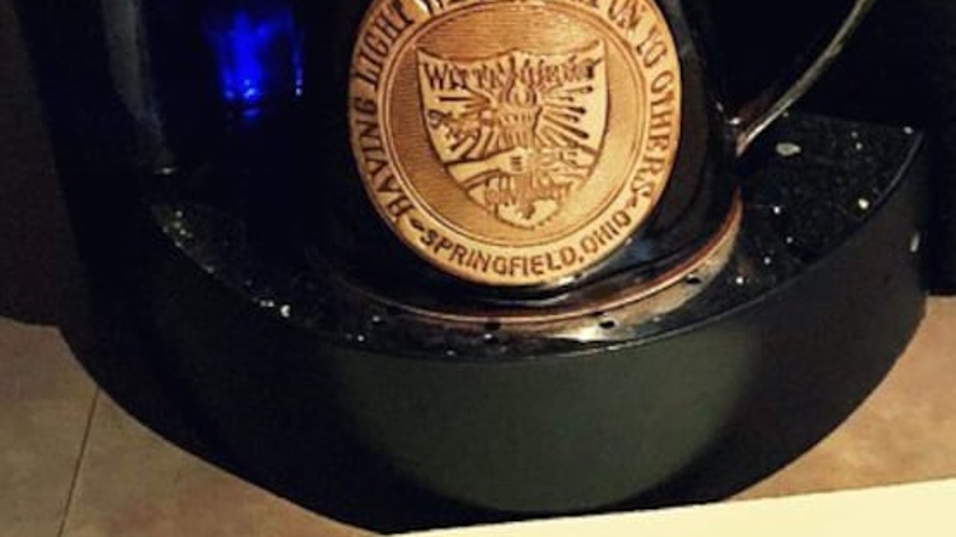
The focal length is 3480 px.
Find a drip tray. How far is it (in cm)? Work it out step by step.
Location: (522, 392)
Opposite edges: (108, 392), (922, 304)
Size in the image = √((922 − 108)² + (392 − 304)²) = 819 px
True size ≈ 15.3 cm
Depth = focal length × true size / size in the image = 3480 × 15.3 / 819 = 65.0 cm
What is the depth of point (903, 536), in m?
0.65
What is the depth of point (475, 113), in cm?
61.6
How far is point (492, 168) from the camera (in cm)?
62.2
